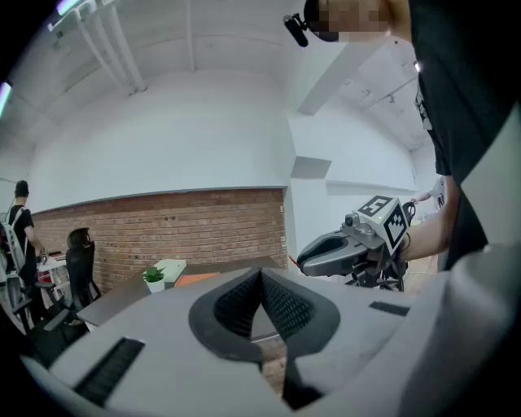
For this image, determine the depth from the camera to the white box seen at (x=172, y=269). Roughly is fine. That's 77 cm.
